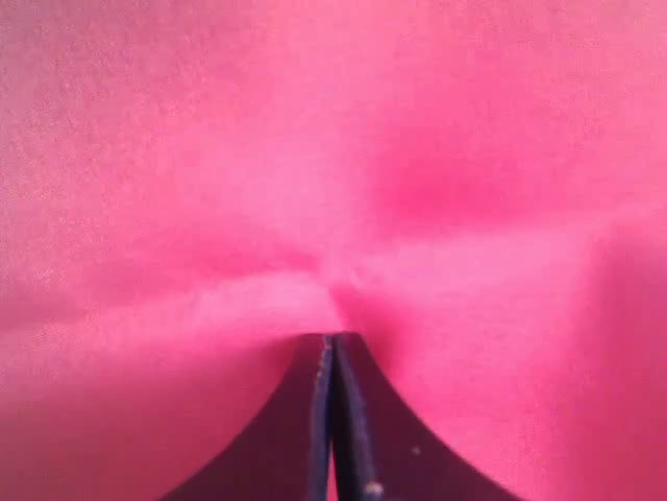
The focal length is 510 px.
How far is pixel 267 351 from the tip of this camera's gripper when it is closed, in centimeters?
1.8

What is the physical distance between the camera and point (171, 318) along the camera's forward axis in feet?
0.382

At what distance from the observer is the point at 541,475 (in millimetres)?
112

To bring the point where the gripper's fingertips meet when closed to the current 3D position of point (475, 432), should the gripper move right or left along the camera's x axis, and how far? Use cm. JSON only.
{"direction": "right", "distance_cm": 3.0}

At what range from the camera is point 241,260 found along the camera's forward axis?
115 mm

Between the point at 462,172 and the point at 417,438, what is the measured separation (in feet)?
0.194

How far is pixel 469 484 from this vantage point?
0.064 metres

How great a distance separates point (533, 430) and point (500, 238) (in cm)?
4.2

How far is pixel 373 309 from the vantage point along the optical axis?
0.383 feet

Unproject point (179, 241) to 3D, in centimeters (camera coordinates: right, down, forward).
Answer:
(-3.4, 0.3, 11.3)

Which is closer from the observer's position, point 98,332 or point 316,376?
point 316,376

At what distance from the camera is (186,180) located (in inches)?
4.35

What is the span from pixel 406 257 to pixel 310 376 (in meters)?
0.037

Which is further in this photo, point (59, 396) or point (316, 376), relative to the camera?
point (59, 396)

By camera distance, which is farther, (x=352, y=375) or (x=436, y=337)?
(x=436, y=337)

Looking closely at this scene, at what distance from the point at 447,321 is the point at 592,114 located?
54 millimetres

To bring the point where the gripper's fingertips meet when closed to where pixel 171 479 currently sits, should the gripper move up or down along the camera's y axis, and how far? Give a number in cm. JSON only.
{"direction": "down", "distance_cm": 2.1}

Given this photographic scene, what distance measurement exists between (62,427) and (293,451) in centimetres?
6.9

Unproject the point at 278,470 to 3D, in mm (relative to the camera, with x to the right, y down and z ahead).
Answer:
(-7, 31, 67)

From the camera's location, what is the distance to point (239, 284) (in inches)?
4.60

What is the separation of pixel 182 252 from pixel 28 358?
4.1 centimetres

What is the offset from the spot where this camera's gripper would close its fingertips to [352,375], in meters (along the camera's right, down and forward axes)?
(0.002, -0.007, -0.025)

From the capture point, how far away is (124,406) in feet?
0.378

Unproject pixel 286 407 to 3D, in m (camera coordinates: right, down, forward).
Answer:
(-0.008, 0.029, 0.085)

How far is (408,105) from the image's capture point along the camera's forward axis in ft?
0.363
